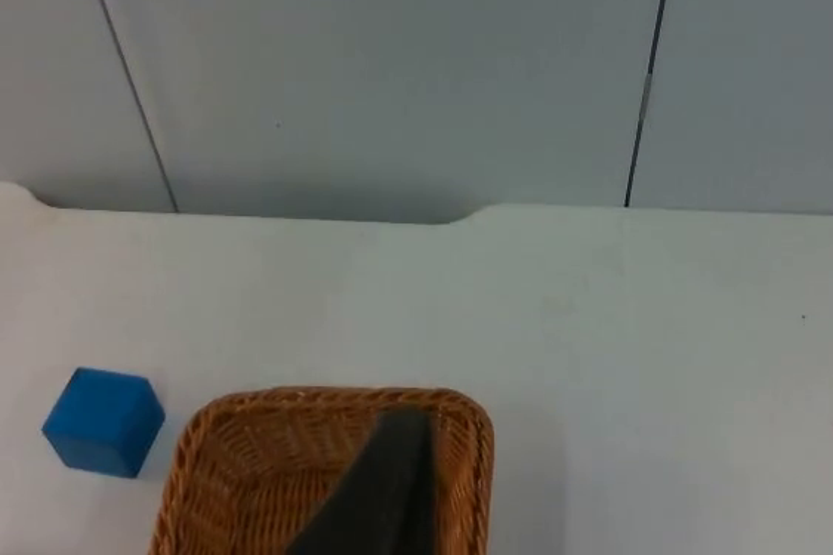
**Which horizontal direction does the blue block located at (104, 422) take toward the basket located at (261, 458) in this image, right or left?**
right

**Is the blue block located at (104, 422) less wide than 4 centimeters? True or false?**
false

